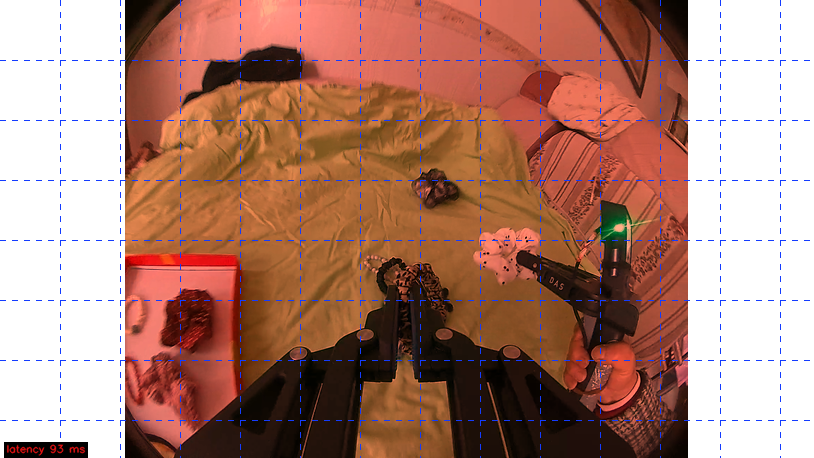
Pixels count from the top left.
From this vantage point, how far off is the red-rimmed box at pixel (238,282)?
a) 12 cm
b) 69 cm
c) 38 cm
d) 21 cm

d

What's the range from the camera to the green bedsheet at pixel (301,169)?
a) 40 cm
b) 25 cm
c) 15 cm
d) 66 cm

a

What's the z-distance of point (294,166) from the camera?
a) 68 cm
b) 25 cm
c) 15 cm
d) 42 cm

d

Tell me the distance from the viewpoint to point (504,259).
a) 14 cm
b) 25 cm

b

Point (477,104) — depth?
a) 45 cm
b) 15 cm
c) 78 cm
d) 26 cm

c

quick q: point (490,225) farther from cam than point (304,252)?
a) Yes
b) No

a

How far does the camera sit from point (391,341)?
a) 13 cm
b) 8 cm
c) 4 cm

b

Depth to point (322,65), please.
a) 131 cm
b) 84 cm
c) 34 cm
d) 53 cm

d

